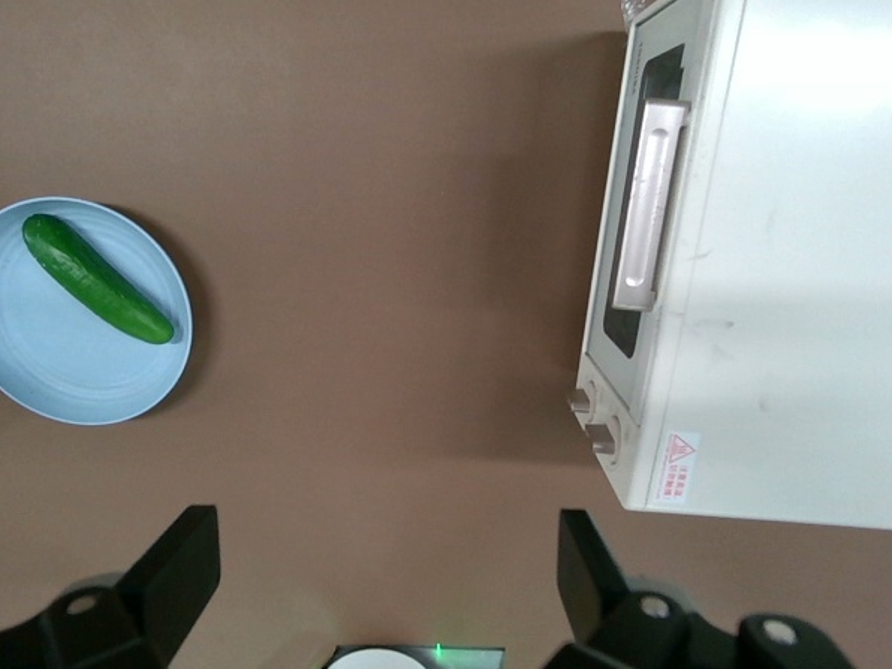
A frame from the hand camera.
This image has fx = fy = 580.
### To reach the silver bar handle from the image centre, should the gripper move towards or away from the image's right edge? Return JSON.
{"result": "towards"}

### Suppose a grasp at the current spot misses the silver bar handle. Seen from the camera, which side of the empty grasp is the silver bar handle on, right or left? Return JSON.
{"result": "right"}

